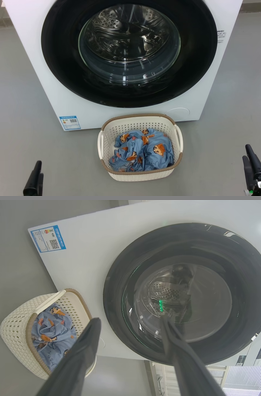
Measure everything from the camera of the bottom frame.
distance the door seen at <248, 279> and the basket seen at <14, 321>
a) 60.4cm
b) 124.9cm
a) 60.4cm
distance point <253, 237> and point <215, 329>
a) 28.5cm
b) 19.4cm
a) 28.5cm
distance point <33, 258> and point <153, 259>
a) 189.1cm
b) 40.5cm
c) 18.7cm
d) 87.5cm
b) 40.5cm
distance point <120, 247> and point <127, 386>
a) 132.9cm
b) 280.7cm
a) 132.9cm
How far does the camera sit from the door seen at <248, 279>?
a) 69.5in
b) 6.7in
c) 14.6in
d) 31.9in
c) 14.6in
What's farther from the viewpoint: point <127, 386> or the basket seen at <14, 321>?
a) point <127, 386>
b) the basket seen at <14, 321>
a) point <127, 386>
